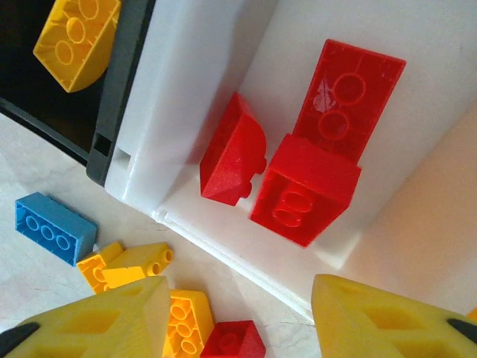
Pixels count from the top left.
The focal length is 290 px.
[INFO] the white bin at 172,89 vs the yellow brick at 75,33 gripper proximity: white bin
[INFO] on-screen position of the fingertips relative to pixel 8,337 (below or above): above
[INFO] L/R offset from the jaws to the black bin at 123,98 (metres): left 0.039
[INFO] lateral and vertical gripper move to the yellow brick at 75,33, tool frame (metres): left 0.090 and up 0.074
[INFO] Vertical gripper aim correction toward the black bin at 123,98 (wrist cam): up
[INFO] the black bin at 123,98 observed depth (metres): 0.098
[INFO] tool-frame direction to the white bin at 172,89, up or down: up
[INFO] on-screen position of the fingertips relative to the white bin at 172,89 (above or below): below
